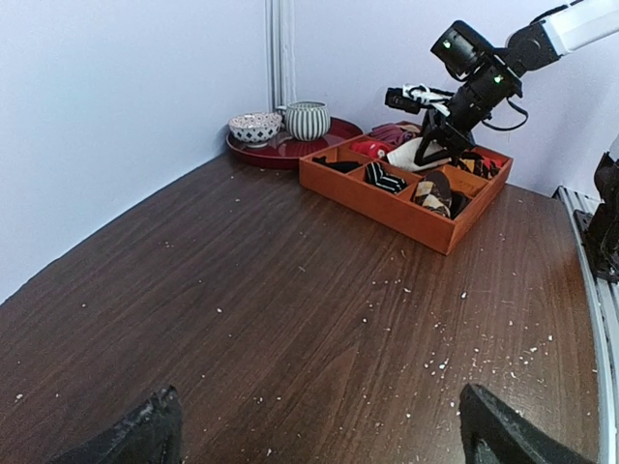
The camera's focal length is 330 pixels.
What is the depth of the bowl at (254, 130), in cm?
68.0
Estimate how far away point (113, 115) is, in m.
0.423
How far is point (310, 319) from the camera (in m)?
0.321
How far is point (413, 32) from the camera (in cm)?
57.8
